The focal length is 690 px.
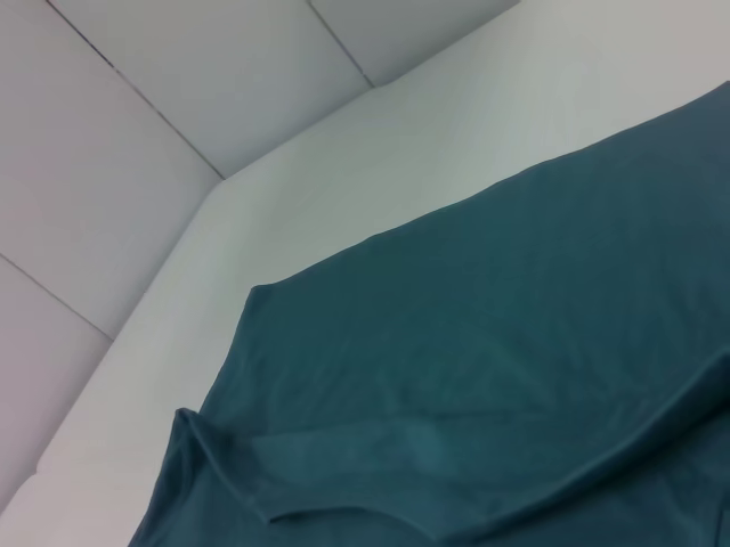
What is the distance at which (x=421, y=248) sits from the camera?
60.6 centimetres

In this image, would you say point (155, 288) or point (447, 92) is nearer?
point (447, 92)

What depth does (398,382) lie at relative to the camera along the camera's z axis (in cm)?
49.6

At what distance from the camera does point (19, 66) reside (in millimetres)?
1028

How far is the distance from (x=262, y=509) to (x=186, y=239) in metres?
0.724

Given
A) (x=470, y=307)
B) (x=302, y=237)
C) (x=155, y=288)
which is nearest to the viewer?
(x=470, y=307)

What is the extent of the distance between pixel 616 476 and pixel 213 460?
0.354 metres

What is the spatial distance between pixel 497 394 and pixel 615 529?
0.121 metres

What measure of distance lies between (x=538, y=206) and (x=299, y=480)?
0.888 ft

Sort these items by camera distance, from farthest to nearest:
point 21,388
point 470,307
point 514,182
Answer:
point 21,388 > point 514,182 > point 470,307

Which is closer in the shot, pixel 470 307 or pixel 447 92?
pixel 470 307

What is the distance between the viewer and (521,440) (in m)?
0.385

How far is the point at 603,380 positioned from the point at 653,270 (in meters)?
0.079

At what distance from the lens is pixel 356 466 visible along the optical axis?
463mm

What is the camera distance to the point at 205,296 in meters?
0.892

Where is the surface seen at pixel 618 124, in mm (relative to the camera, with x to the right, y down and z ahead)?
(191, -118, 538)

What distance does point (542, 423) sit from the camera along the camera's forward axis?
0.384m

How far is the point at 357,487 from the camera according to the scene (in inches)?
17.63

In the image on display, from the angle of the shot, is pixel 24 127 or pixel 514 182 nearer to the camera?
pixel 514 182

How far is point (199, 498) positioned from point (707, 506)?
1.304 feet

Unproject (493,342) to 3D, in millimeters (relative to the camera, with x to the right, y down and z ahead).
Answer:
(81, 43, 458)

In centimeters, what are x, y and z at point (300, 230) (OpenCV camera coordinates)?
(-8.6, -5.6, 83.3)

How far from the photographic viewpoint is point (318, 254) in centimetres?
74.9
